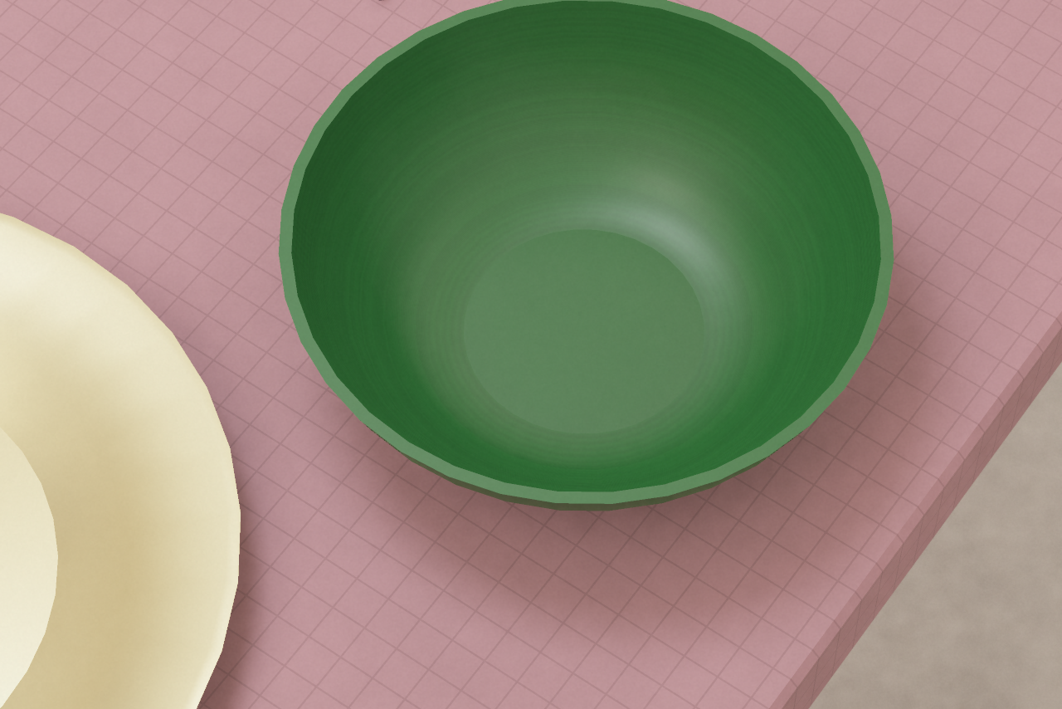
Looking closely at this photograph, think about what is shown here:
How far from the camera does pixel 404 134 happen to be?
789 millimetres

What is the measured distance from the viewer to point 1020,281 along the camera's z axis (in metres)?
0.799

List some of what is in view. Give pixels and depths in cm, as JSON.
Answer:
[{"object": "bowl", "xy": [586, 250], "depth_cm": 79.9}]

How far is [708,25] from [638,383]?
3.51 inches

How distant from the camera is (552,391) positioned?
0.778 meters

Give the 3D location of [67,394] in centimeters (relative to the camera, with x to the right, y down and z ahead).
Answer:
(-11.1, 1.0, 77.0)

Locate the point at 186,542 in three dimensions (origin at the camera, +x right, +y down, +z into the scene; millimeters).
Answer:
(-80, 44, 745)

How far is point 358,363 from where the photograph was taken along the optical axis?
0.759 m

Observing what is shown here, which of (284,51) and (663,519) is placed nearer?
(663,519)

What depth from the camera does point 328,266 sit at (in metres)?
0.767

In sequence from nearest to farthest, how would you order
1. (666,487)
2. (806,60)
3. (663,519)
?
(666,487) < (663,519) < (806,60)

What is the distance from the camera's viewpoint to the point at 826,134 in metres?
0.773

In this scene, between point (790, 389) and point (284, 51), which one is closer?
point (790, 389)

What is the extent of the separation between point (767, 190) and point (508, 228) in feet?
0.216

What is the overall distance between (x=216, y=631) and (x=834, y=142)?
0.188 meters

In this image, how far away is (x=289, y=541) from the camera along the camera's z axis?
76.1cm

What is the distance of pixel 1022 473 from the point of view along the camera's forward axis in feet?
5.921

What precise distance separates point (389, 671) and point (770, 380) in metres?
0.115
